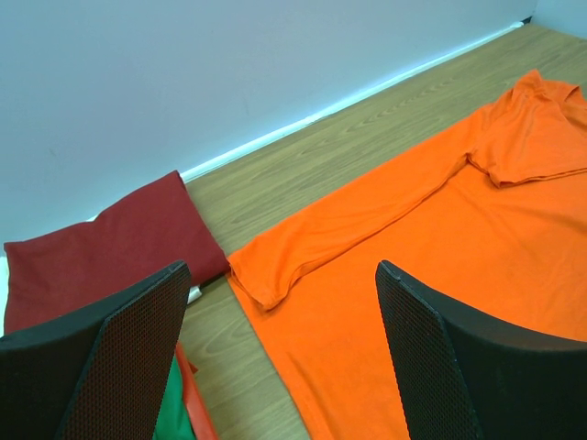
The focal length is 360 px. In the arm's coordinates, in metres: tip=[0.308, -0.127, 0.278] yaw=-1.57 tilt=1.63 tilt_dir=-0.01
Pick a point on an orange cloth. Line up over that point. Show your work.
Orange cloth: pixel (447, 210)
Where the gripper would land: (344, 430)
Error right in the image ≈ 0.162 m
Error up in the image ≈ 0.250 m
Image right, in the arm's axes = (cos(yaw), sin(yaw)) = (cos(-1.57), sin(-1.57)) = (0.001, -1.000)
Image up, in the arm's axes = (-sin(yaw), cos(yaw)) = (1.000, 0.001)
Move = error right × image right + error up × image up = 0.162 × (0.001, -1.000) + 0.250 × (1.000, 0.001) = (0.250, -0.162) m
New position = tip + move = (0.308, -0.127) + (0.250, -0.162) = (0.558, -0.289) m
Distance to move = √(0.250² + (-0.162)²) = 0.298 m
Already lined up (within 0.02 m)? 0.298 ≥ 0.02, so no
